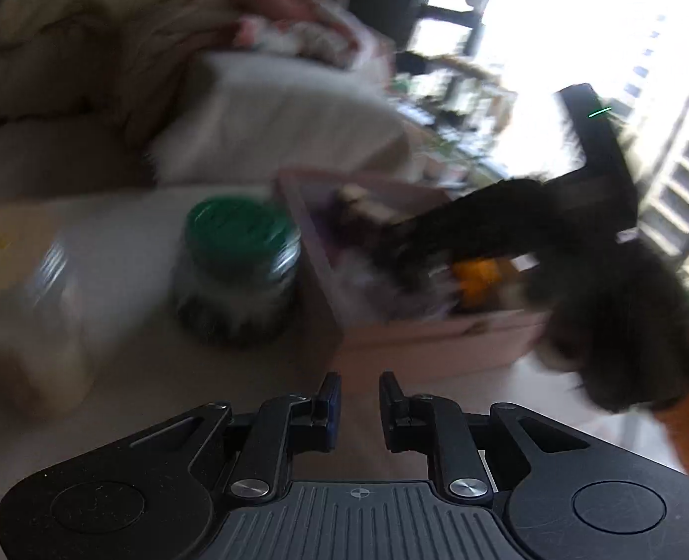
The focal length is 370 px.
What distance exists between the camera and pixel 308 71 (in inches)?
16.17

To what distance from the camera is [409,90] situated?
2.369 meters

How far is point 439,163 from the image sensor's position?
2.176m

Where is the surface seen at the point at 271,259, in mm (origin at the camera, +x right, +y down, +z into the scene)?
(-39, -11, 198)

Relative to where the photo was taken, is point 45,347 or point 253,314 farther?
point 253,314

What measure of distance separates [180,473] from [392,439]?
0.187ft

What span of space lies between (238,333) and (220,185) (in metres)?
0.199

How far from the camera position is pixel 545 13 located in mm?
1721

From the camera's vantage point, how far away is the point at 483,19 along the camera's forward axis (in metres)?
2.049

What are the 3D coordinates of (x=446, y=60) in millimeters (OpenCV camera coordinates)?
(614, -1372, 1954)

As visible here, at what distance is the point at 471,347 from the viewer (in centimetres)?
26.7

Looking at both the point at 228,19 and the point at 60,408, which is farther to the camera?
the point at 228,19

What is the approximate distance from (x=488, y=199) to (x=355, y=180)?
199 mm

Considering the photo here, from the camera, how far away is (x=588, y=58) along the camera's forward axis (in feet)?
5.394

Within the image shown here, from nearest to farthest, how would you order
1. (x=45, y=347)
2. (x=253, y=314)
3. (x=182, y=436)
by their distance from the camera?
1. (x=182, y=436)
2. (x=45, y=347)
3. (x=253, y=314)

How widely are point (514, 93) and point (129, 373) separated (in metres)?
2.342

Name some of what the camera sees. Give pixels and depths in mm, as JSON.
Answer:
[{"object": "pink box", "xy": [407, 336], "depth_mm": 222}]

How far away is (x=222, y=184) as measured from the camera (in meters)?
0.362
